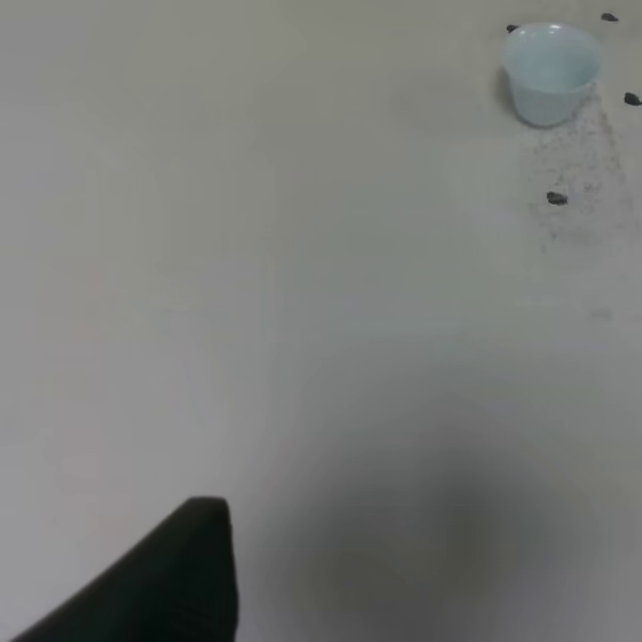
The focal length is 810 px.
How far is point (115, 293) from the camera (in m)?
0.395
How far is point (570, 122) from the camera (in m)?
0.482
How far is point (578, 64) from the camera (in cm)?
46.5
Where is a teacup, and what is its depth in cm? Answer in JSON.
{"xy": [550, 71], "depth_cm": 47.6}
